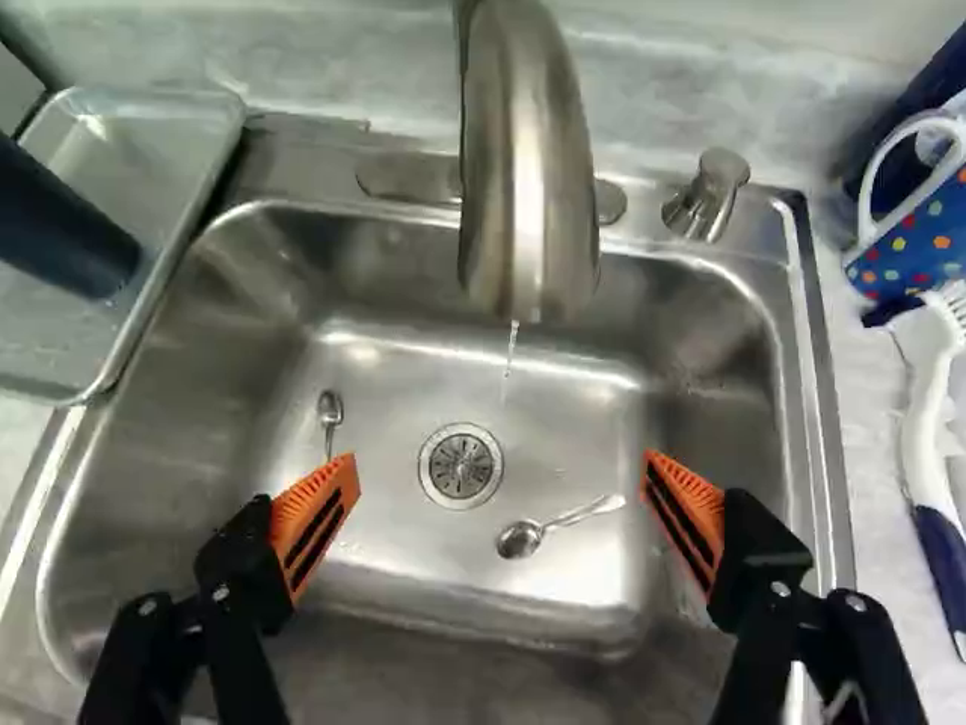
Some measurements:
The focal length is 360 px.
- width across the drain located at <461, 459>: 4 inches.
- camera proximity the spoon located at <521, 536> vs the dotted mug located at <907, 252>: The dotted mug.
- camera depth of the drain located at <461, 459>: 19 inches.
